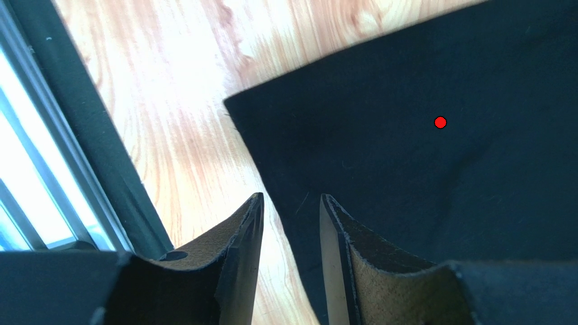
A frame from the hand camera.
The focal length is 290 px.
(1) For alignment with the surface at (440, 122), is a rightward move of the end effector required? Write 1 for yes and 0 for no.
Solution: 1
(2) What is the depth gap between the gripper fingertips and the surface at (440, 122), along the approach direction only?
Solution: 73 mm
